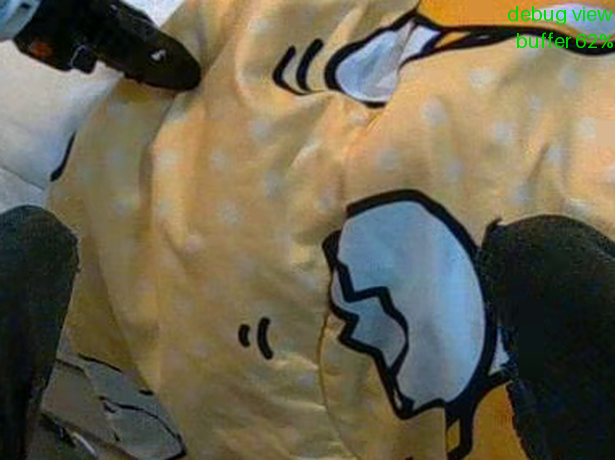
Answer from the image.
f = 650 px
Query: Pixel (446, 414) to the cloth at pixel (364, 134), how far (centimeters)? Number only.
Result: 13.5
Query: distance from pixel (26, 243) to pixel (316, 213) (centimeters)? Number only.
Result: 22.3
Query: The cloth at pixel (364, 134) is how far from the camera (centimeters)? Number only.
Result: 29.5
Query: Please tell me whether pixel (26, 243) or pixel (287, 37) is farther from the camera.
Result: pixel (287, 37)
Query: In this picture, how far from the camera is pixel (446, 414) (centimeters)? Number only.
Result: 31.5
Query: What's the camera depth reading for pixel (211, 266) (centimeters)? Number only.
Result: 32.2
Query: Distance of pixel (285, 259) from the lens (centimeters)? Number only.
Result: 31.0
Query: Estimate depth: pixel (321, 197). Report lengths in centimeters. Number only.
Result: 30.0
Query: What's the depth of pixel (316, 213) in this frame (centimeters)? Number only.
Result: 30.2
